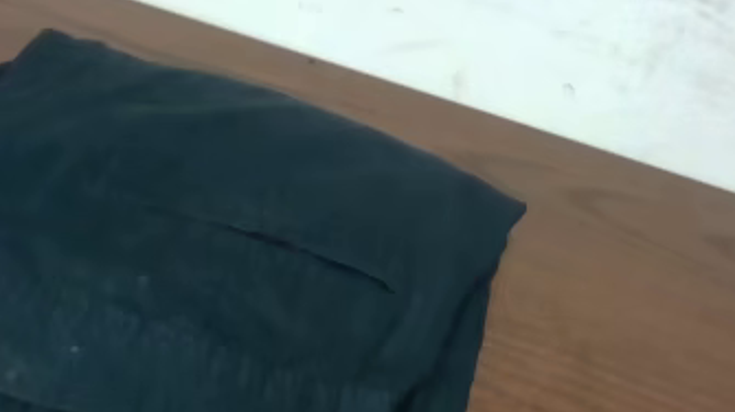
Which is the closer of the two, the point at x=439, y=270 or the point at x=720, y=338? the point at x=439, y=270
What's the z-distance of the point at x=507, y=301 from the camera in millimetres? about 383 mm
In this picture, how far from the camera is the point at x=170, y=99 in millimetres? about 384 mm
